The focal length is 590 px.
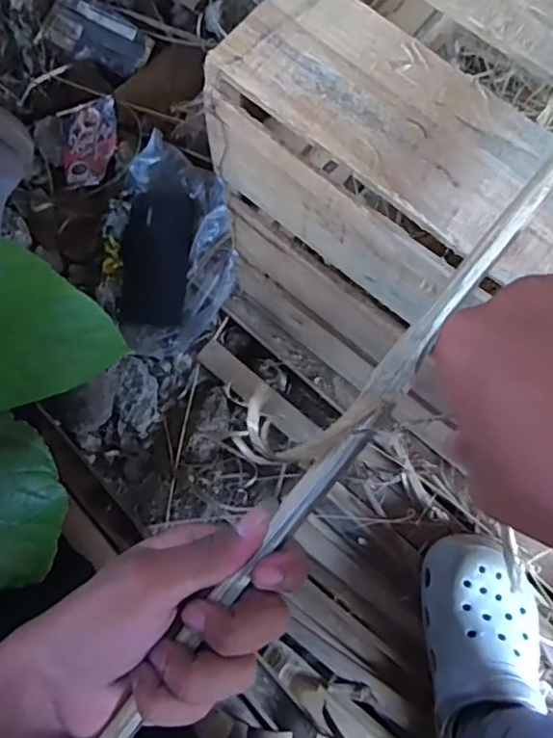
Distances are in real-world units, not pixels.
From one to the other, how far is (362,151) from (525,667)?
1.667 ft

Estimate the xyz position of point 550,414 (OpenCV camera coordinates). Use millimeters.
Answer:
(78, 13, 169)

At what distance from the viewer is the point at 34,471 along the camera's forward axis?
1.341 ft

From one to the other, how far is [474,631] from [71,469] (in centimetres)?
44.9

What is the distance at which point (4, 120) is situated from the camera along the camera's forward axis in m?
0.70

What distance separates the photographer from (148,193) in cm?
72.8

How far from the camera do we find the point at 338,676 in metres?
0.64

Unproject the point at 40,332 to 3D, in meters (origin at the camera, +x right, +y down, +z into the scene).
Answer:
(-0.152, -0.023, 0.384)

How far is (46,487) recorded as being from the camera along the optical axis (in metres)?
0.42

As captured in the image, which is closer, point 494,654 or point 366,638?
point 494,654

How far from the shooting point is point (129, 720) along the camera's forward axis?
0.26 m

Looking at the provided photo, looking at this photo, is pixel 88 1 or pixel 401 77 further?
pixel 88 1

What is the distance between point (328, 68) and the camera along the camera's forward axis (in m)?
0.36

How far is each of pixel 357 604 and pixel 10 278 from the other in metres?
0.50

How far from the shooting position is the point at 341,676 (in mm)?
639

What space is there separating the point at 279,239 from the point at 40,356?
21.1 centimetres

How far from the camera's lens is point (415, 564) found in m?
0.64

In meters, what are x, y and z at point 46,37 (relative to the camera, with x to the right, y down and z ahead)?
(-0.301, -0.434, 0.775)

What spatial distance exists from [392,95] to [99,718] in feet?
1.18

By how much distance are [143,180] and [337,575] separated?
521mm

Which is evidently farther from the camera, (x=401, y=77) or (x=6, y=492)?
(x=6, y=492)

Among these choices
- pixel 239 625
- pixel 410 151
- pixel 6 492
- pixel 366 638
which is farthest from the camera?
pixel 366 638

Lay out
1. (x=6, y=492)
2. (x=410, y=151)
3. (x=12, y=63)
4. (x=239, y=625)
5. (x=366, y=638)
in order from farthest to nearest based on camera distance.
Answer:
(x=12, y=63) > (x=366, y=638) > (x=6, y=492) > (x=410, y=151) > (x=239, y=625)
